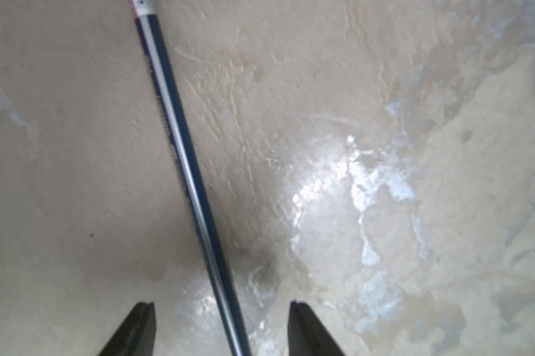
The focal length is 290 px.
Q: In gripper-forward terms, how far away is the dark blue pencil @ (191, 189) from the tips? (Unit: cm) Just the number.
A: 1.7
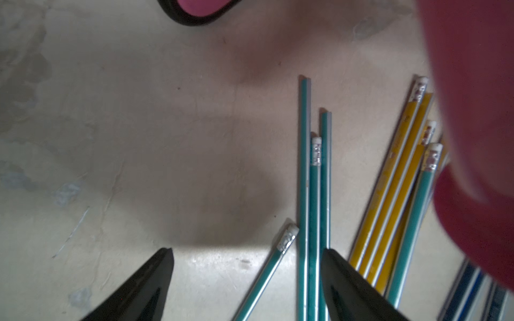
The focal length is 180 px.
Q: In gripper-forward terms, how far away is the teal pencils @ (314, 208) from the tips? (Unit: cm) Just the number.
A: 3.6
